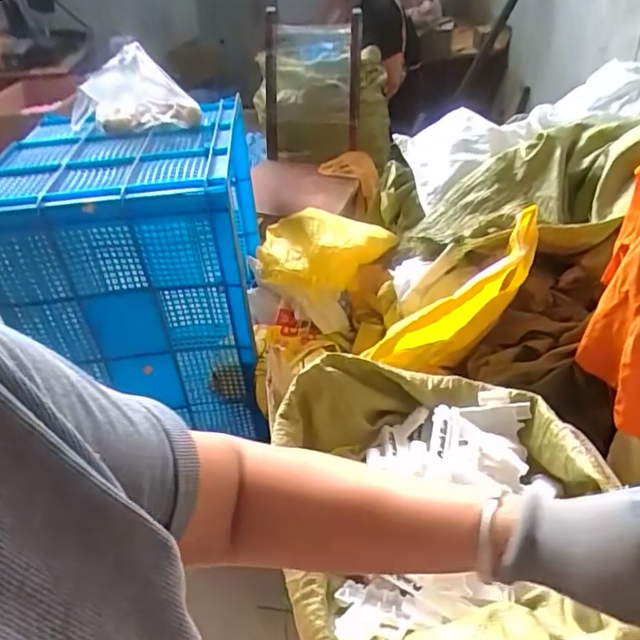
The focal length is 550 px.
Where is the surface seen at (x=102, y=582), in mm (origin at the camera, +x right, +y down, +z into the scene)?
(-90, 109, 227)

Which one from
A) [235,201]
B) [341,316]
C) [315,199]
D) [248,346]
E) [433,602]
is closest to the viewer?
[433,602]

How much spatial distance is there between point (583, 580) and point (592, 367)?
802 mm

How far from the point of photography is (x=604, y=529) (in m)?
0.296

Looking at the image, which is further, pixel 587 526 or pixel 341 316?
pixel 341 316

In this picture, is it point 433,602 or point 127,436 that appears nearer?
point 127,436

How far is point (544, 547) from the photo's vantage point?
304 millimetres

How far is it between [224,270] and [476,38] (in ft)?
7.072

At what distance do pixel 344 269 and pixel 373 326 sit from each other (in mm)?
155

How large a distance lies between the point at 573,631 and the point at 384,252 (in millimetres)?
1027

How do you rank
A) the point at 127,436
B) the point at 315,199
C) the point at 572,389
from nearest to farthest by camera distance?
the point at 127,436
the point at 572,389
the point at 315,199

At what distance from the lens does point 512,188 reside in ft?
4.129

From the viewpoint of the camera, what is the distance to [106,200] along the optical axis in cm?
95.8

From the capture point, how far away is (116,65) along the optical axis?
1.122 meters

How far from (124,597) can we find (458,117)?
1400 millimetres

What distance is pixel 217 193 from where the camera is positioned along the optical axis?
0.948m

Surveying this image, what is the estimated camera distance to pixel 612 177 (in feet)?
3.747

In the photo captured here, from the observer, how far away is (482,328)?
41.91 inches

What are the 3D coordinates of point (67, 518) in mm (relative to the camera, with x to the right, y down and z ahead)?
(-102, 80, 220)

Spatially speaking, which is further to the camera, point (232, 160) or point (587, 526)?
point (232, 160)

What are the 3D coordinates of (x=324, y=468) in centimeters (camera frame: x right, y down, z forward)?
(0.3, 10.5, 38.7)

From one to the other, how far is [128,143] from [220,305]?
363 millimetres

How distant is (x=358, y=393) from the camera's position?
76.1 centimetres
